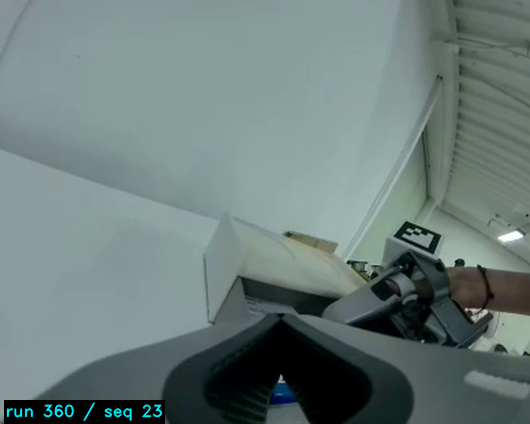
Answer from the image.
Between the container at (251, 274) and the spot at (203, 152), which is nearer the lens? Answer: Closer: the container at (251, 274)
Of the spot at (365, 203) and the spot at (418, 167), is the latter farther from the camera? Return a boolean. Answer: true
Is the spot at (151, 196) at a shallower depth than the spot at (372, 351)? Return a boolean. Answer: false
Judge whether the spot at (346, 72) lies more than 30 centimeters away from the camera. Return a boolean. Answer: true
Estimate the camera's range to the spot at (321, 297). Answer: 25.2 centimeters, roughly.
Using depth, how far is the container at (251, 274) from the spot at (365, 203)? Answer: 138.5 centimeters or so.
